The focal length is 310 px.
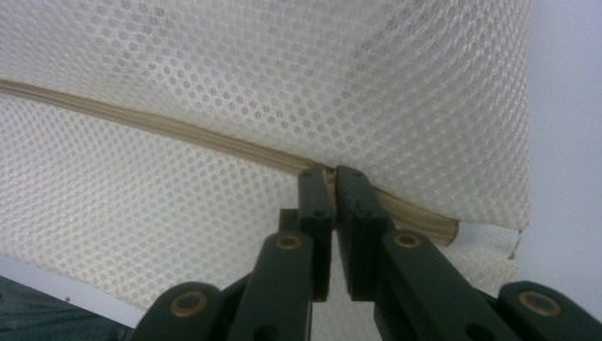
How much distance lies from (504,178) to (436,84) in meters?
0.041

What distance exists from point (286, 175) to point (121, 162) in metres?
0.083

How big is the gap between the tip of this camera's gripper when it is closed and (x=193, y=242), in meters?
0.052

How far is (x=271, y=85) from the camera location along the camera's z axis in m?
0.100

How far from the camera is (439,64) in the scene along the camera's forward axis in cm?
9.9

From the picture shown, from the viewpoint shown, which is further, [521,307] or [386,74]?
[386,74]

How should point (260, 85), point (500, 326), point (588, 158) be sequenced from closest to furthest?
point (500, 326), point (260, 85), point (588, 158)

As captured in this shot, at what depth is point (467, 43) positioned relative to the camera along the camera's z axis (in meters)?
0.098

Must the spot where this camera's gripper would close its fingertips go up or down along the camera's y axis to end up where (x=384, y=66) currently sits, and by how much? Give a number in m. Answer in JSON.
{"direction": "up", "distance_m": 0.041}

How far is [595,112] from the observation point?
12.7 centimetres

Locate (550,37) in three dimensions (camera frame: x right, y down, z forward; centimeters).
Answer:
(10.6, -5.6, 13.0)

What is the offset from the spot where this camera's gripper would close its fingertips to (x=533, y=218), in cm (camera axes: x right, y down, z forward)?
(9.1, 1.4, 1.9)

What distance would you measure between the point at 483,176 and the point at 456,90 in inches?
1.21

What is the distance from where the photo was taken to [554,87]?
0.130 m

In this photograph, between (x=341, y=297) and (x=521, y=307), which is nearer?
(x=521, y=307)

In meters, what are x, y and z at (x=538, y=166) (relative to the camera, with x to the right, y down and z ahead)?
(0.102, -0.001, 0.131)

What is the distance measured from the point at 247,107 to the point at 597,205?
146 mm

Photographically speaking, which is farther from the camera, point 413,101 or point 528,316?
point 413,101

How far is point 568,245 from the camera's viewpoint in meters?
0.129

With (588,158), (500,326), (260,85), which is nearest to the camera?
(500,326)

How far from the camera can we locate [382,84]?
0.335 feet

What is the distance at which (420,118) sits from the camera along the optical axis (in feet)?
0.338

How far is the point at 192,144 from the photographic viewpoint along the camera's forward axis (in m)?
0.109

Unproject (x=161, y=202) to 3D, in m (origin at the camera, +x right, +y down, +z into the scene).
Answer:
(-0.054, 0.012, 0.119)

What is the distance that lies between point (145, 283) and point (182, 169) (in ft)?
0.149

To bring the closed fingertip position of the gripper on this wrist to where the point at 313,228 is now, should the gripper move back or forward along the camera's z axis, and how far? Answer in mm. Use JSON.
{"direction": "back", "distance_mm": 40}
